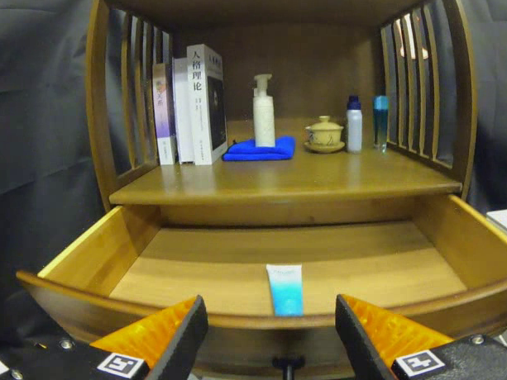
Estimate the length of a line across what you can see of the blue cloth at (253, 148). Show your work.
Real span ≈ 13.4 cm
Endpoints: (228, 149), (294, 147)
Apparent span = sqrt((294 - 228)^2 + (149 - 147)^2) = 66 px
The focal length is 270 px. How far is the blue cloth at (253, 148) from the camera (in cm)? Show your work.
Depth = focal length * real span / apparent span = 270 * 13.4 / 66 = 54.8 cm
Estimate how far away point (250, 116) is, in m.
0.652
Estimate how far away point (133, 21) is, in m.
0.393
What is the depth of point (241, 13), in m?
0.473
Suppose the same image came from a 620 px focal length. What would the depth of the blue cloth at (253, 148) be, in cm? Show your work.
Depth = focal length * real span / apparent span = 620 * 13.4 / 66 = 125.9 cm
